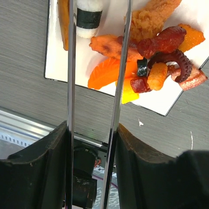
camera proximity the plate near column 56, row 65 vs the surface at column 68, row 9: surface at column 68, row 9
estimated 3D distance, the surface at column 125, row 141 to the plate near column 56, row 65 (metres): 0.20
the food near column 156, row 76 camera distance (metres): 0.20
